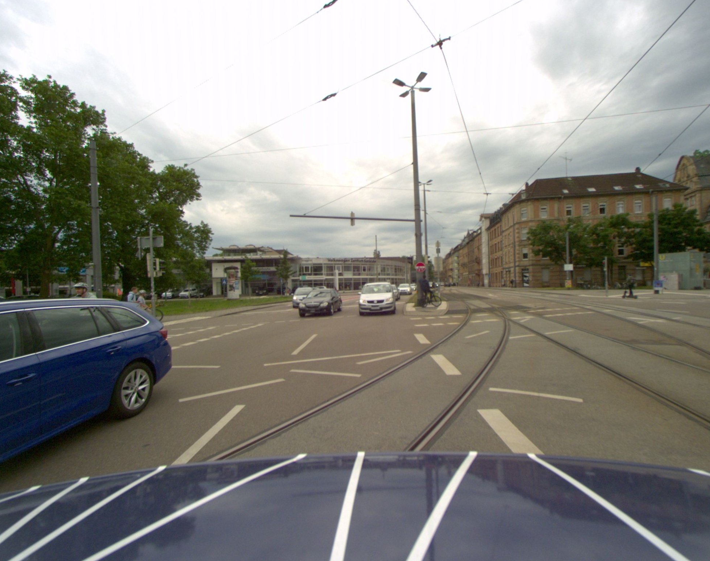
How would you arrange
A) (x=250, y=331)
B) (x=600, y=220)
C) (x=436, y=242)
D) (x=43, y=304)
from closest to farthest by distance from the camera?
(x=250, y=331)
(x=436, y=242)
(x=43, y=304)
(x=600, y=220)

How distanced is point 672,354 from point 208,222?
46.2 m

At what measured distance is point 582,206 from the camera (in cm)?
5505

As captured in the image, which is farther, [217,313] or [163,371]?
[217,313]

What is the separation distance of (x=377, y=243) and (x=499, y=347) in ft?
220

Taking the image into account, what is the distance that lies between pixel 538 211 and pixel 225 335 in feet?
192

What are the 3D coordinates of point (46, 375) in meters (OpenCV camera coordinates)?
(-2.79, 0.86, 3.04)

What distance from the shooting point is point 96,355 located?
3608 millimetres

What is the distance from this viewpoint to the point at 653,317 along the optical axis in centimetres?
1358

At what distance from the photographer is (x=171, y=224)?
3608 cm

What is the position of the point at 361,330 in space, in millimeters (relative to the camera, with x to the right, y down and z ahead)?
(240, 1768, 11758)

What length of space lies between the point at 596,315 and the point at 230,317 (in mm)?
19318

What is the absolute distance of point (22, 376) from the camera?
287cm

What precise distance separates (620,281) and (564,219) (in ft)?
44.6

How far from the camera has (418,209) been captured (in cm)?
2025

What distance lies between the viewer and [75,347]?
12.6 ft

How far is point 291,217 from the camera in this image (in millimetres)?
21675

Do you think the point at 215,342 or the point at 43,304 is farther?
the point at 43,304

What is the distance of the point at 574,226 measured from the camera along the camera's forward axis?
4861 centimetres

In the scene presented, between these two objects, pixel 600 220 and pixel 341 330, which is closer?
pixel 341 330

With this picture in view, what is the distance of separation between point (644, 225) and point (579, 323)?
4777cm

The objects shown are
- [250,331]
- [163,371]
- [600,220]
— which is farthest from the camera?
[600,220]

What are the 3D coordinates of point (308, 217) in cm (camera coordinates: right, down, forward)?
(-295, -399, 2139)
